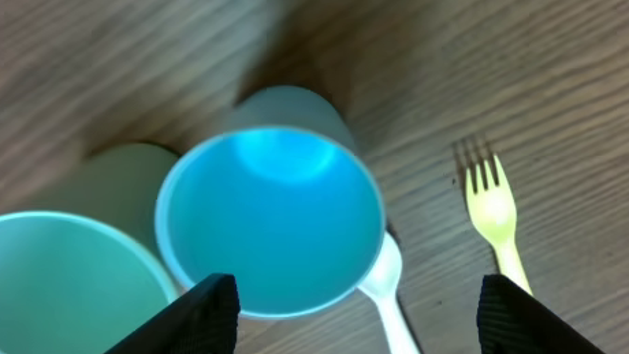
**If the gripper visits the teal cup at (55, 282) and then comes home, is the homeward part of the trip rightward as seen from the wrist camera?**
yes

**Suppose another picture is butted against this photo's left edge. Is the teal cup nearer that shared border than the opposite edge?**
yes

